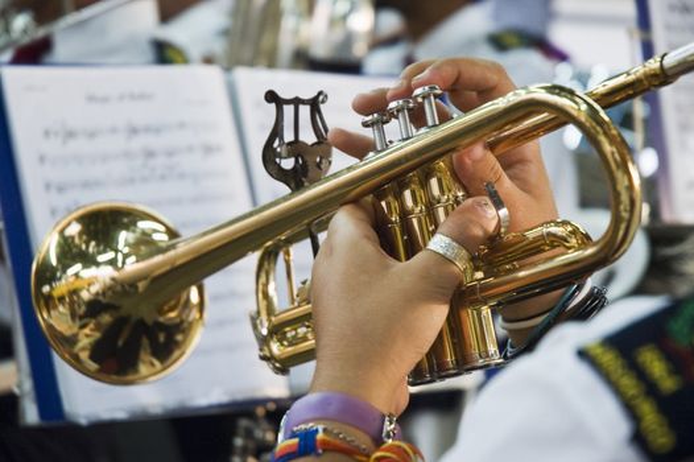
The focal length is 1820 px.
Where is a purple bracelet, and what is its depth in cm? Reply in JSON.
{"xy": [339, 415], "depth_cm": 97.7}
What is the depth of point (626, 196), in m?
0.971
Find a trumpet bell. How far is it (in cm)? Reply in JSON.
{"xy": [104, 301], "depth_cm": 122.9}
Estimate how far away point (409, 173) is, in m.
1.047
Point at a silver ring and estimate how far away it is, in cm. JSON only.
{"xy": [499, 210], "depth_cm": 102.6}
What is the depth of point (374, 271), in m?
0.996
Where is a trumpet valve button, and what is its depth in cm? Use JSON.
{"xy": [429, 102], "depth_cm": 105.0}
